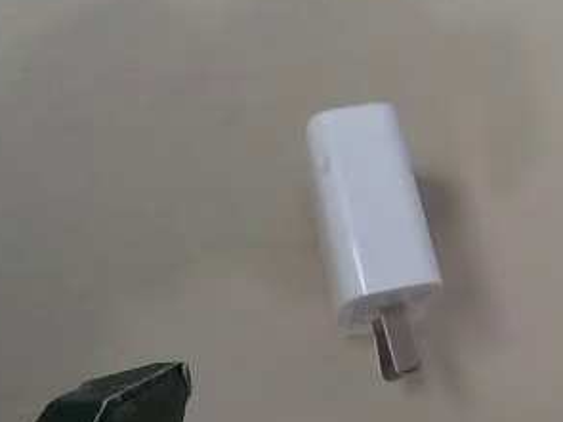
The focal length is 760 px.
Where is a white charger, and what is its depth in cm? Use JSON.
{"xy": [382, 270], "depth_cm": 17.4}
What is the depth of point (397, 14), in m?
0.235
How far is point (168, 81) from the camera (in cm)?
21.8
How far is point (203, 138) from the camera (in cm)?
21.4
